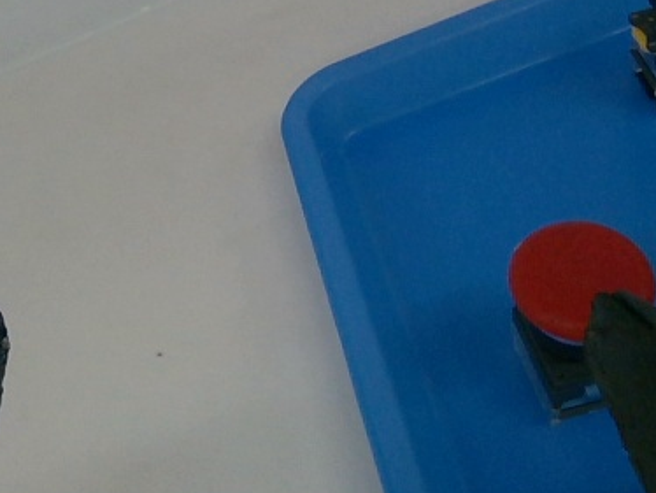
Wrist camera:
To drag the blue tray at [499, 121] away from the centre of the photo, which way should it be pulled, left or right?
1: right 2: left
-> 1
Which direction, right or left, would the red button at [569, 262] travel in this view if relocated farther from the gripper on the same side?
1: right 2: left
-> 1
